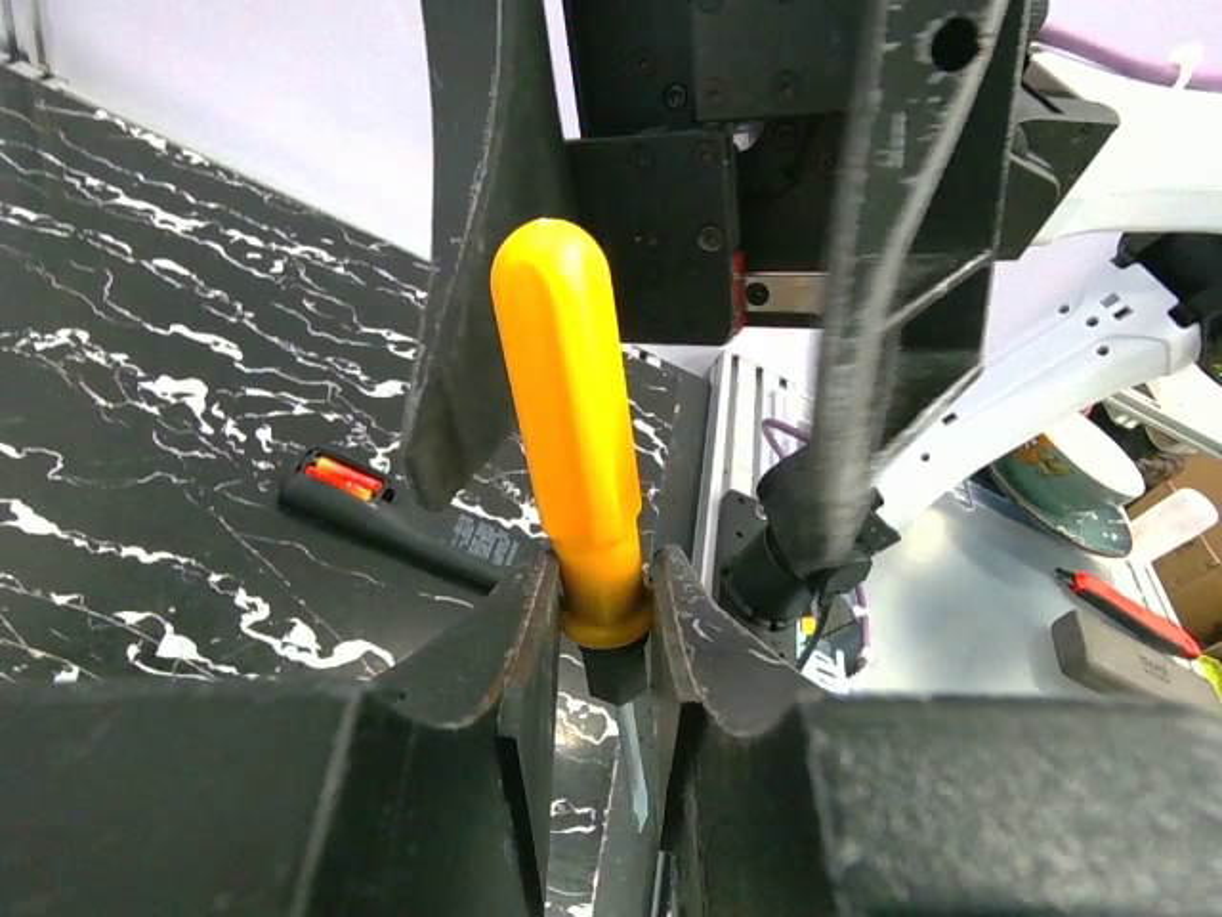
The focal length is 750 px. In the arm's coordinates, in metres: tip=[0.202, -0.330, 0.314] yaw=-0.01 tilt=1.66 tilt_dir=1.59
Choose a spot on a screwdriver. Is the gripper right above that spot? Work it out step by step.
Screwdriver: pixel (554, 297)
Going straight down, the gripper lands at: (604, 562)
Error right in the picture ≈ -0.029 m
Error up in the picture ≈ -0.002 m
Picture right, in the arm's axes = (cos(yaw), sin(yaw)) = (cos(-0.01), sin(-0.01)) = (1.000, -0.010)
Picture up, in the arm's axes = (-sin(yaw), cos(yaw)) = (0.010, 1.000)
Move = error right · picture right + error up · picture up = -0.029 · (1.000, -0.010) + (-0.002) · (0.010, 1.000) = (-0.029, -0.002) m
New position = tip + move = (0.202, -0.330) + (-0.029, -0.002) = (0.173, -0.332) m
Length of the move = √((-0.029)² + (-0.002)²) = 0.029 m
Lined up (within 0.02 m)? 0.029 ≥ 0.02, so no
